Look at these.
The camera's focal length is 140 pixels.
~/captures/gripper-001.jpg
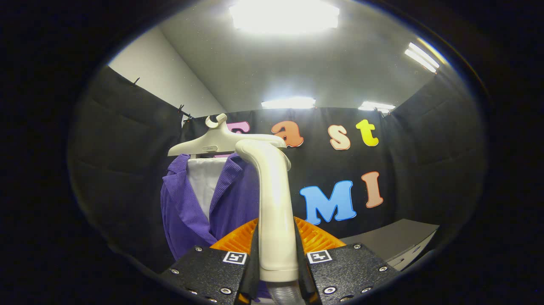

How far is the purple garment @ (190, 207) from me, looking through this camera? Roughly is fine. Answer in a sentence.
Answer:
Measured from the camera, the purple garment @ (190, 207) is 26 cm away.
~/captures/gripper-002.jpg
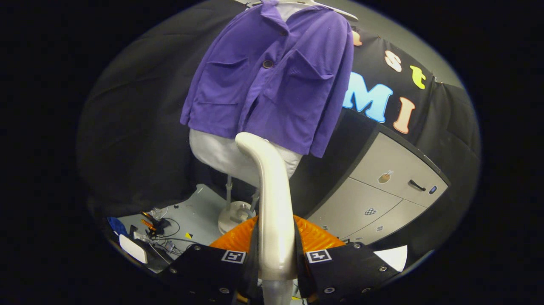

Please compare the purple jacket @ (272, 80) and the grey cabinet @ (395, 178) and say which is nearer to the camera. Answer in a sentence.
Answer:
When the purple jacket @ (272, 80) and the grey cabinet @ (395, 178) are compared by distance to the camera, the closer is the purple jacket.
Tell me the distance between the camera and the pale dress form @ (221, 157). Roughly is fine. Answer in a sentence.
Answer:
Seen from the camera, the pale dress form @ (221, 157) lies at a depth of 34 cm.
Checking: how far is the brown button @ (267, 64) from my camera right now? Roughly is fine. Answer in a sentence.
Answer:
The distance from the camera to the brown button @ (267, 64) is 22 cm.
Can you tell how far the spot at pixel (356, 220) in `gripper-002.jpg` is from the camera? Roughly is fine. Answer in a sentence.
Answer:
The distance from the camera to the spot at pixel (356, 220) in `gripper-002.jpg` is 41 cm.
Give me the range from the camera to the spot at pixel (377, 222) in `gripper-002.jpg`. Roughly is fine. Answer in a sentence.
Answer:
The spot at pixel (377, 222) in `gripper-002.jpg` has a depth from the camera of 39 cm.
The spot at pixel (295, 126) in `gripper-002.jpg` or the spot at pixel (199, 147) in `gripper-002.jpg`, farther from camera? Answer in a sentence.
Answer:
Of the spot at pixel (295, 126) in `gripper-002.jpg` and the spot at pixel (199, 147) in `gripper-002.jpg`, the more remote from the camera is the spot at pixel (199, 147) in `gripper-002.jpg`.
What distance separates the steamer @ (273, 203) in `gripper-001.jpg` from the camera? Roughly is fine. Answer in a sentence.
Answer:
The steamer @ (273, 203) in `gripper-001.jpg` lies at roughly 12 cm from the camera.
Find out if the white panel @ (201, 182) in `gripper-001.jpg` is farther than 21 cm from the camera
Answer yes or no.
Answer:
yes
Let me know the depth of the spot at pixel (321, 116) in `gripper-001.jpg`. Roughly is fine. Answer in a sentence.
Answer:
The photo places the spot at pixel (321, 116) in `gripper-001.jpg` at a depth of 106 cm.
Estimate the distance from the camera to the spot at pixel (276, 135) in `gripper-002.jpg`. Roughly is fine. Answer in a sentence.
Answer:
Along the camera's viewing axis, the spot at pixel (276, 135) in `gripper-002.jpg` is 29 cm out.
